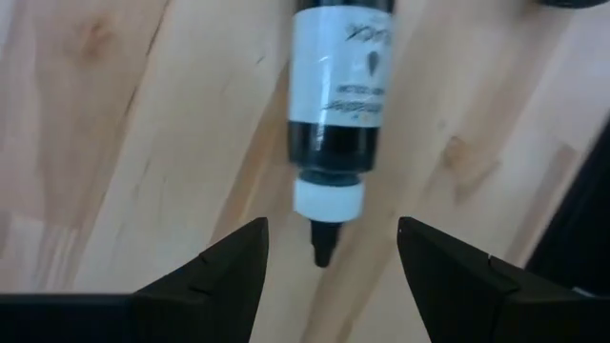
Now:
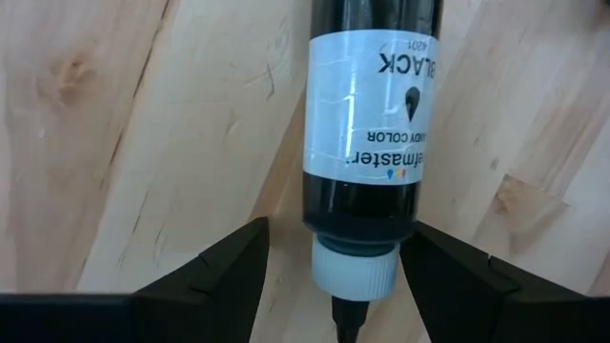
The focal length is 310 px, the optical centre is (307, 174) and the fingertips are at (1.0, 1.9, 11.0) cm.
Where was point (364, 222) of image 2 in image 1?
[335, 156]
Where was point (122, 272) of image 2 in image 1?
[135, 205]
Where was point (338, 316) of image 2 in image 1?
[316, 240]
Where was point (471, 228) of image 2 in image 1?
[423, 179]
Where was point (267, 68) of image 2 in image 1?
[257, 39]
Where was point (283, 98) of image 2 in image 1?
[270, 64]
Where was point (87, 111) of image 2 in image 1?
[106, 68]
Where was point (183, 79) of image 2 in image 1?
[188, 42]
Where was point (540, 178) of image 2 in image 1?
[479, 139]
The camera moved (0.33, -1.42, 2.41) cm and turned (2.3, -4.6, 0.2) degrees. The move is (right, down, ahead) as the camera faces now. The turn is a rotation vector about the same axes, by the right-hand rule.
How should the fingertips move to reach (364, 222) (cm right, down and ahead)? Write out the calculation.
Match in image 1: (335, 156)
Lens distortion: small
With the camera's turn undone = (335, 156) rotated by (-2.3, 4.6, -0.2) degrees = (360, 168)
Disparity in y = 168 − 222 = -54 px
Pixels from centre = 168 − 174 = -6 px
Depth = (focal length × move down − pixels from centre × move ahead) / disparity = (310 × (-1.42) − (-6) × 2.41) / (-54) = (-440.2 − (-14.46)) / (-54) = -425.74 / (-54) = 7.9 cm
Right of the camera = (x − centre x) × depth / focal length = (364 − 307) × 7.9 / 310 = 1.5 cm
Down from the camera = (y − centre y) × depth / focal length = (222 − 174) × 7.9 / 310 = 1.2 cm
From the fingertips = (right, down, depth) − fingertips = (1.5, 1.2, 7.9) − (1.0, 1.9, 11.0) = (0.5, -0.7, -3.1) cm
If I closed now, would that point be between the fingertips? maybe
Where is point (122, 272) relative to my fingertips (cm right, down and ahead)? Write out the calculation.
Match in image 1: (135, 205)
Lens distortion: small
With the camera's turn undone = (135, 205) rotated by (-2.3, 4.6, -0.2) degrees = (166, 217)
Disparity in y = 217 − 272 = -55 px
Pixels from centre = 217 − 174 = 43 px
Depth = (focal length × move down − pixels from centre × move ahead) / disparity = (310 × (-1.42) − 43 × 2.41) / (-55) = (-440.2 − 103.63) / (-55) = -543.83 / (-55) = 9.9 cm
Right of the camera = (x − centre x) × depth / focal length = (122 − 307) × 9.9 / 310 = -5.9 cm
Down from the camera = (y − centre y) × depth / focal length = (272 − 174) × 9.9 / 310 = 3.1 cm
From the fingertips = (right, down, depth) − fingertips = (-5.9, 3.1, 9.9) − (1.0, 1.9, 11.0) = (-6.9, 1.2, -1.1) cm
If I closed now, would that point be between the fingertips? no
